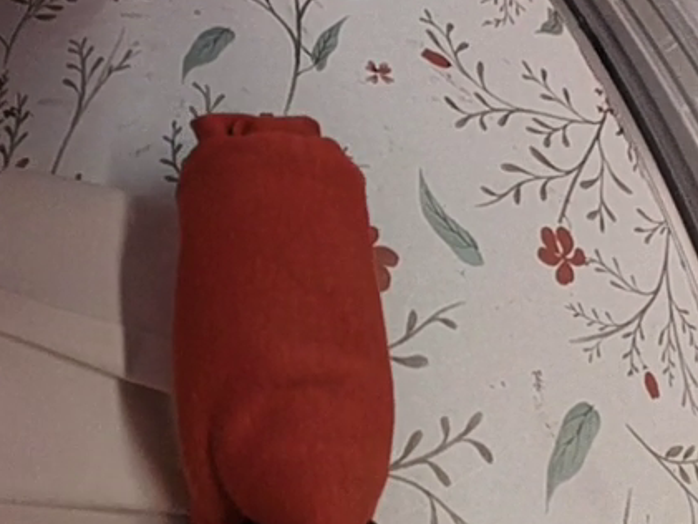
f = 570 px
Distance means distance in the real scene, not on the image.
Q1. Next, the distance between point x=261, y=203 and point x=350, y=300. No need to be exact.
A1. 1 inch

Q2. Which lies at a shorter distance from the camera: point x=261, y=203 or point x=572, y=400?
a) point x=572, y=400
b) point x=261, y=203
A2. b

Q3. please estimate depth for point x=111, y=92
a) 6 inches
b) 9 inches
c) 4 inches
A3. a

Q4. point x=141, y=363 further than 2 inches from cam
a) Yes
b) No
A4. a

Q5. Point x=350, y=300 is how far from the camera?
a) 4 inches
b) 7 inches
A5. a

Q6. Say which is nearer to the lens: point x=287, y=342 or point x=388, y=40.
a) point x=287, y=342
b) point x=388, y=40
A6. a

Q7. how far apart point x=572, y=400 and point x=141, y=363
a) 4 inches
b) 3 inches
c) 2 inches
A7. a

